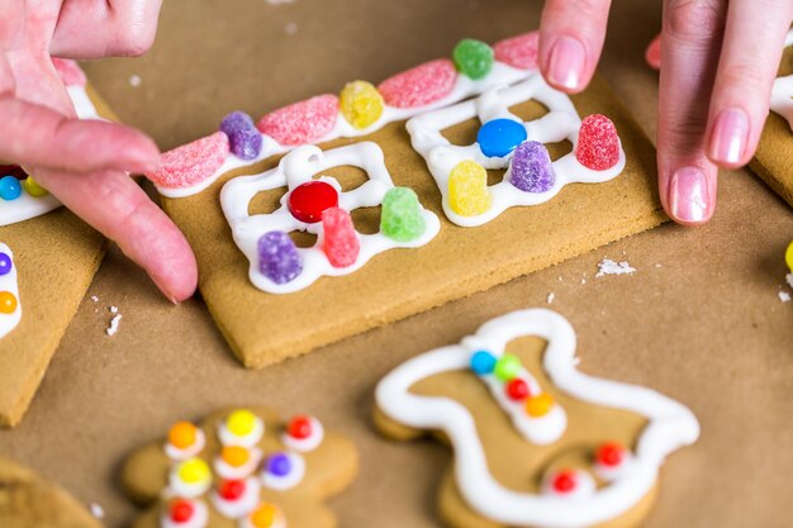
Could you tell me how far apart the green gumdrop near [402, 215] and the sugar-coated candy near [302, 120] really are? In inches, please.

2.5 in

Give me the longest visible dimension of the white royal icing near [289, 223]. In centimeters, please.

6.3 cm

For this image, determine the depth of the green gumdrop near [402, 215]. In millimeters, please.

460 mm

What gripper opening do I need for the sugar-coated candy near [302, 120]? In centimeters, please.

1.4 cm

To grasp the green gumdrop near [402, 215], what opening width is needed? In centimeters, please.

1.3 cm

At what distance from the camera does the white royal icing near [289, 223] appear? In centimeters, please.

47.2 cm

